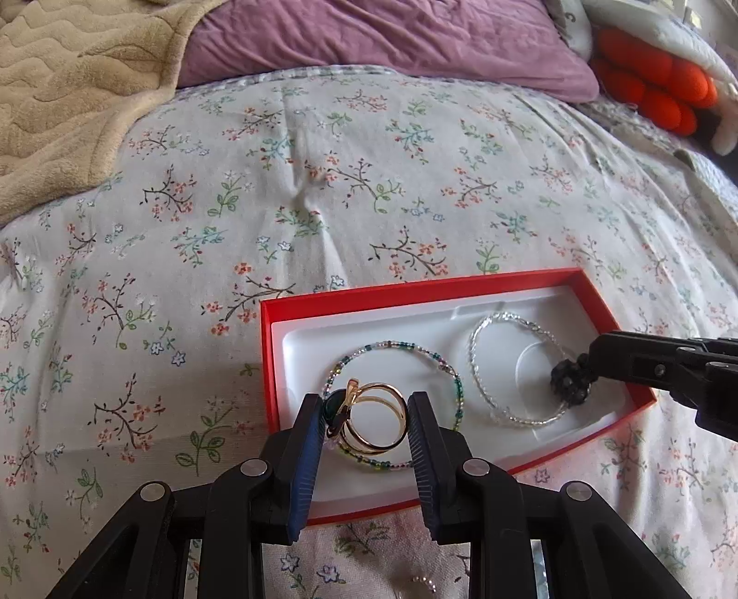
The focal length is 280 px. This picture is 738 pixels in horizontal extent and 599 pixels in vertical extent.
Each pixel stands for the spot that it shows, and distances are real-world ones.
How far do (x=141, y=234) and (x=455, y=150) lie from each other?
30.2 centimetres

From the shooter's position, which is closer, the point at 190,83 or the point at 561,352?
the point at 561,352

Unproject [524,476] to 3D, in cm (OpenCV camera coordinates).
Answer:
(8.3, 8.9, 15.2)

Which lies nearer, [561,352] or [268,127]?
[561,352]

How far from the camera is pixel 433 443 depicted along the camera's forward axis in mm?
90

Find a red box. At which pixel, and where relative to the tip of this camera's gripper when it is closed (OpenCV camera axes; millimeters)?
[369,295], offset (0, -41, 21)

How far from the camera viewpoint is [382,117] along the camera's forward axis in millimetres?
296

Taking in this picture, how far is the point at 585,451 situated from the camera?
0.523 ft

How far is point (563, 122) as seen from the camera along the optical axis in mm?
359

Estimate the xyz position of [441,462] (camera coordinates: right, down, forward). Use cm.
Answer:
(1.9, 4.0, 8.1)

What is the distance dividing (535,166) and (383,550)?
36.6 cm

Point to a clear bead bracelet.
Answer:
(479, 363)

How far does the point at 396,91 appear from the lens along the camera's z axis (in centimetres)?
33.0

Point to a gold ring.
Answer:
(378, 419)

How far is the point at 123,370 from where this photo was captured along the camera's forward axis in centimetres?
16.7

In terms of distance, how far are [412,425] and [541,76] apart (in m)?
0.679

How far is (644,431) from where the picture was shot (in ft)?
0.516

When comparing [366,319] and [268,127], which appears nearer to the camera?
[366,319]

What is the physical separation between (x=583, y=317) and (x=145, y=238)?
0.325 m

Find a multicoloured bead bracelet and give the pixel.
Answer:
(396,349)

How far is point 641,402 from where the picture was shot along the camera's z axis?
12.9cm
